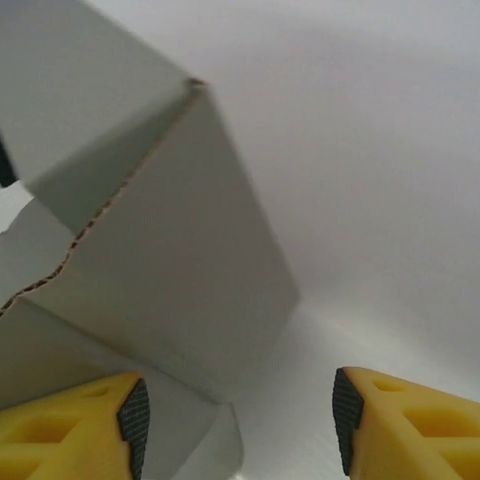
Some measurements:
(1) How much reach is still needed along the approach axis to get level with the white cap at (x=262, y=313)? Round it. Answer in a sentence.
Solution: No white cap in view, so I can't say.
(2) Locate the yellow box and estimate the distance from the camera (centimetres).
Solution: No yellow box in view, so I can't say.
